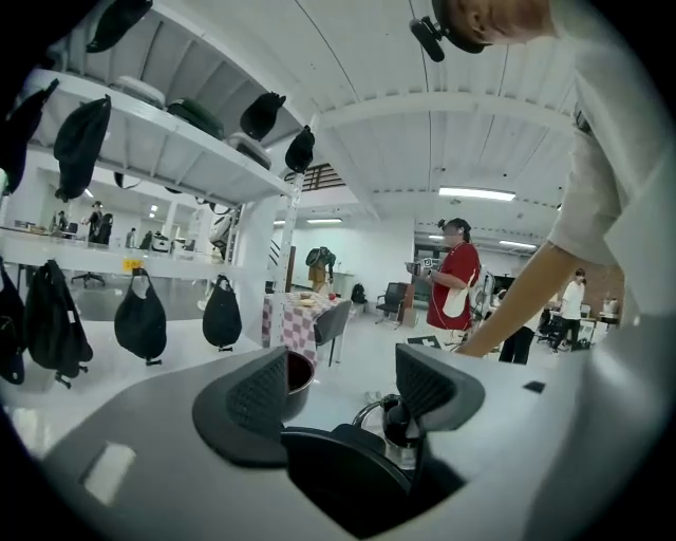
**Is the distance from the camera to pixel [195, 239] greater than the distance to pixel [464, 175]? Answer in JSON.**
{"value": true}

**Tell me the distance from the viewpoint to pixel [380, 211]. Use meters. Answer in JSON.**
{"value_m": 4.26}

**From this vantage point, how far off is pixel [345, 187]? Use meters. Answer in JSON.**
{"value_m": 3.74}

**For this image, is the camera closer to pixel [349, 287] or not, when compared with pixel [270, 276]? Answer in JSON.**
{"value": false}

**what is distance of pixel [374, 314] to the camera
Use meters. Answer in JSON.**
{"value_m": 4.35}

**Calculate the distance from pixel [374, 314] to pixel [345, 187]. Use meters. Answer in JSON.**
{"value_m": 3.48}

